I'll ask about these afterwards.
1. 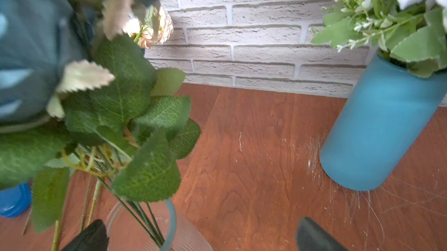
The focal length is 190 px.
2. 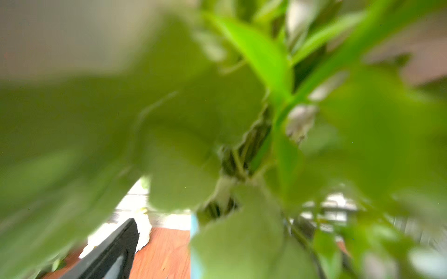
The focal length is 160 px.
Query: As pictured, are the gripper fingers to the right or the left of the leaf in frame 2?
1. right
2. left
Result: 2.
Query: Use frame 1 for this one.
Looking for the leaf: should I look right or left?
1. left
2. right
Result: 1.
